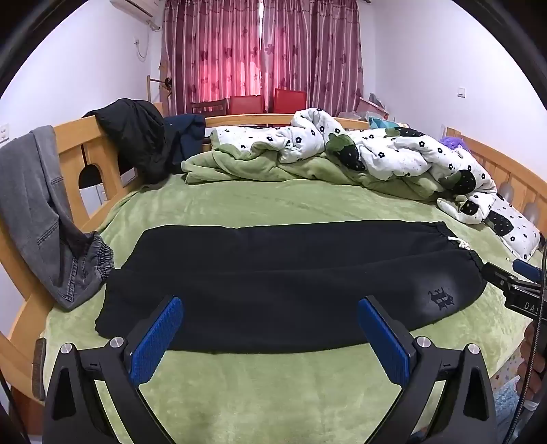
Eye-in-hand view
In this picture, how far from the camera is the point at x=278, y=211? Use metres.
0.633 m
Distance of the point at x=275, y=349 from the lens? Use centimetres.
28.3 cm
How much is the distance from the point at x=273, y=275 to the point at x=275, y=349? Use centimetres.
14.0 cm
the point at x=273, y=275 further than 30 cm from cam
Yep
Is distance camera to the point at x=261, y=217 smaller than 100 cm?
Yep
